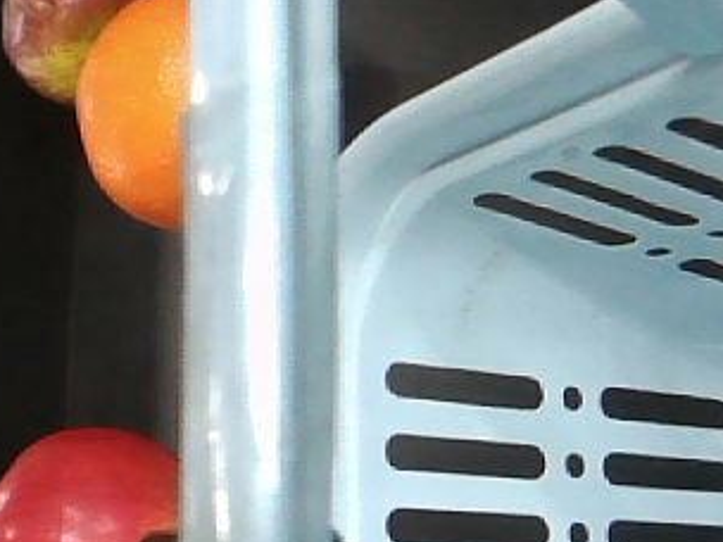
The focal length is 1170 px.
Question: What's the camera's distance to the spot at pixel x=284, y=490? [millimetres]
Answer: Approximately 83 millimetres.

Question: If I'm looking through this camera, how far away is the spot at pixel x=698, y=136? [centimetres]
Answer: The depth is 22.0 centimetres.

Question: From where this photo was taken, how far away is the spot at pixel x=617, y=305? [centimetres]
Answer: Looks like 28.9 centimetres.

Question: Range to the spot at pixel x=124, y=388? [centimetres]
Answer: It's roughly 53.8 centimetres from the lens.

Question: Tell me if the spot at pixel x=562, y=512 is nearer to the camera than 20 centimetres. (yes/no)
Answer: No

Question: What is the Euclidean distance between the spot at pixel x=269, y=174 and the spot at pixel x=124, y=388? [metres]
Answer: Roughly 0.466 metres in a straight line.

